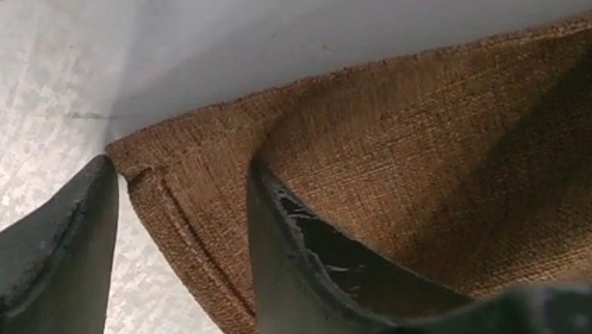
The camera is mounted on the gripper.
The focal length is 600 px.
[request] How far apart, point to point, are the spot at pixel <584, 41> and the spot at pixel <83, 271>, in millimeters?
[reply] Roughly 114 mm.
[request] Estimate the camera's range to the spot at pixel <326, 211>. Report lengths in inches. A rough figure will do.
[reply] 6 in, roughly.
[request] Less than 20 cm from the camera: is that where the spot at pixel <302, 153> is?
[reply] yes
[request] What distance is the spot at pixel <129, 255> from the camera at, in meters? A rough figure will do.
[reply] I'd estimate 0.16 m.
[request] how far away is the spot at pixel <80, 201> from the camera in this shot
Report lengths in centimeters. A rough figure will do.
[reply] Maybe 11 cm.
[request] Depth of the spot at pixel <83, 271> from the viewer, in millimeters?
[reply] The camera is 97 mm from the spot at pixel <83, 271>.
